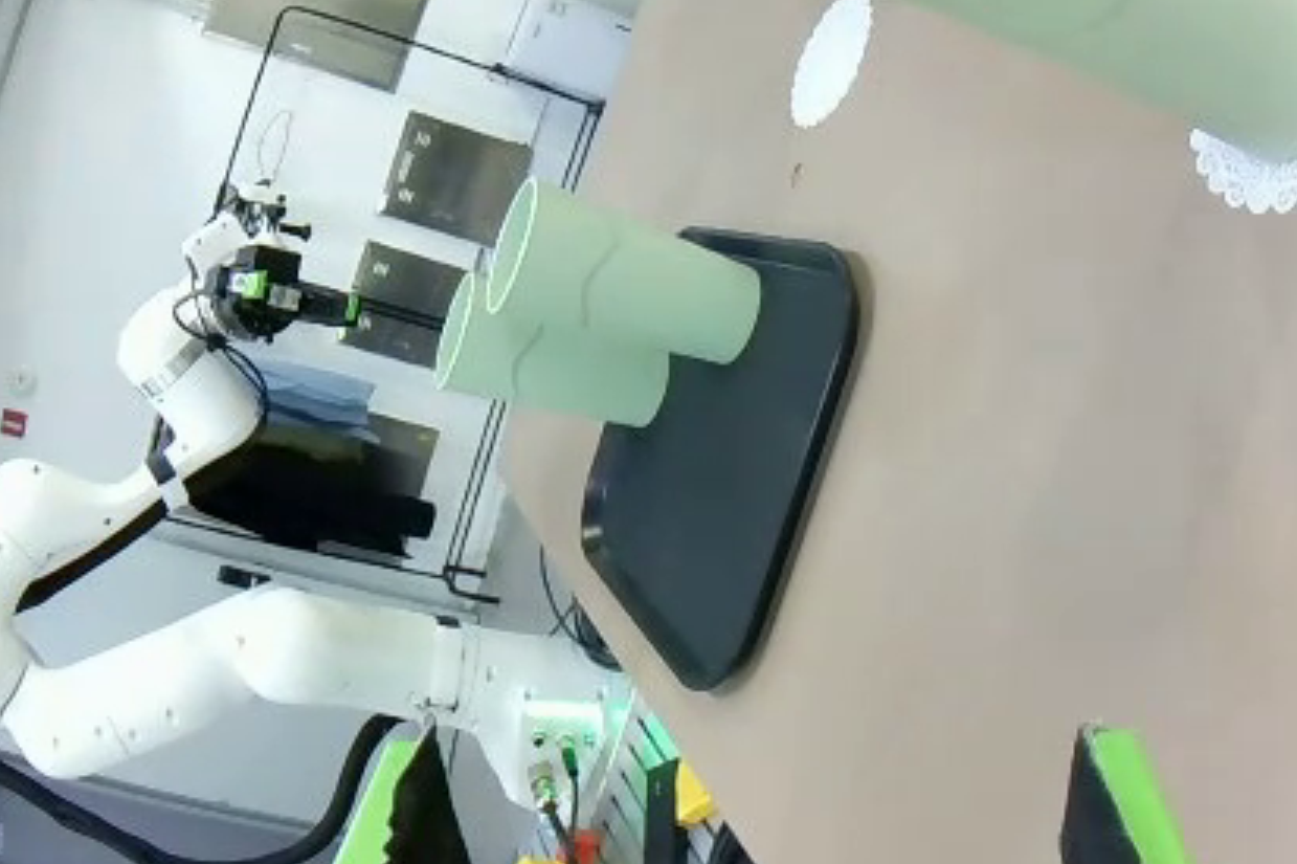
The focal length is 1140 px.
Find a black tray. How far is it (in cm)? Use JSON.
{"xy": [701, 494], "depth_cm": 71.5}
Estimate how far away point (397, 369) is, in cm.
427.9
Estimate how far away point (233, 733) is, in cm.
423.4
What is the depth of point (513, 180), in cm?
436.0
